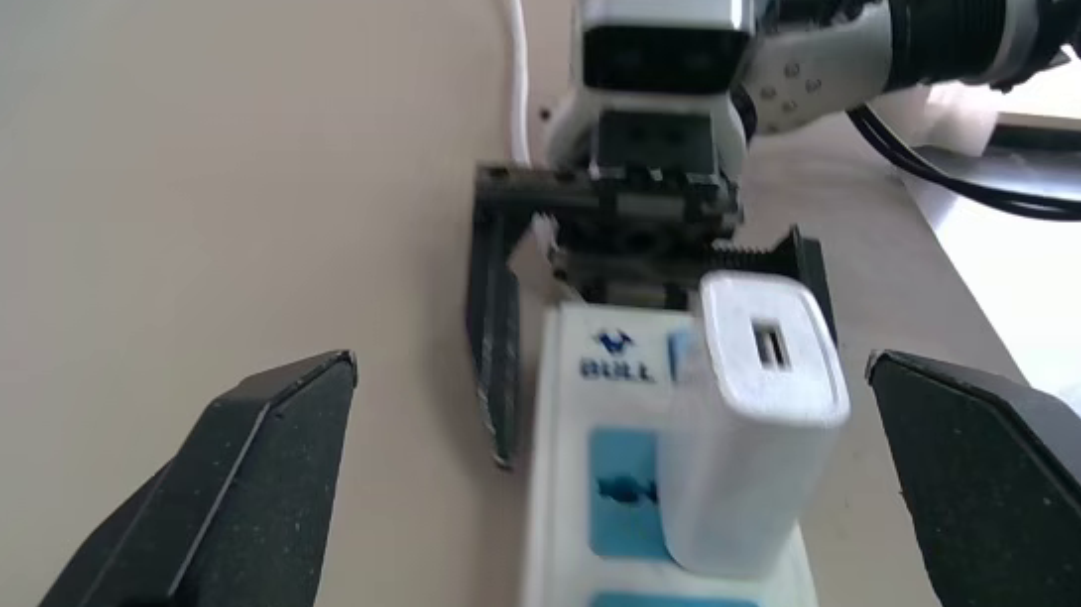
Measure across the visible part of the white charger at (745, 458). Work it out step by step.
Actual size ≈ 5.8 cm
Edge pixels: (717, 575), (789, 280)
Size in pixels = sqrt((789 - 717)^2 + (575 - 280)^2) = 304 px
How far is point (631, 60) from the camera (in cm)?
19.8
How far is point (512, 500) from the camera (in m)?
0.209
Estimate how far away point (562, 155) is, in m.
0.247
